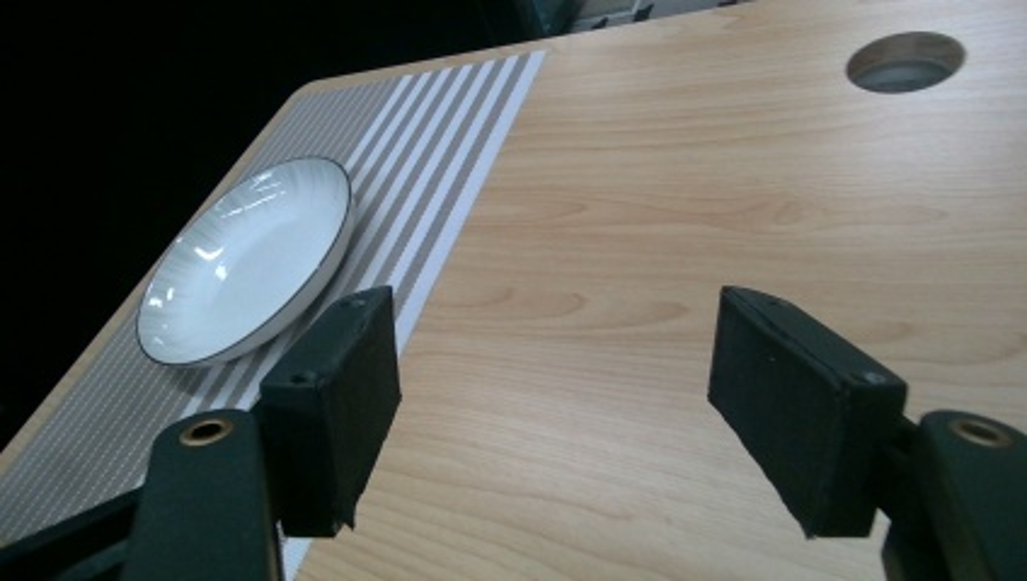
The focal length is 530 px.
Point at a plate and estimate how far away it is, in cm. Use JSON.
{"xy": [250, 260], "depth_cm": 41.5}
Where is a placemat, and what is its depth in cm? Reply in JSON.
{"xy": [412, 129], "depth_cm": 42.8}
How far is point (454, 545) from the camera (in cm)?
21.9
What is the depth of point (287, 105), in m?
0.566
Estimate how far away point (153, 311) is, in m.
0.380
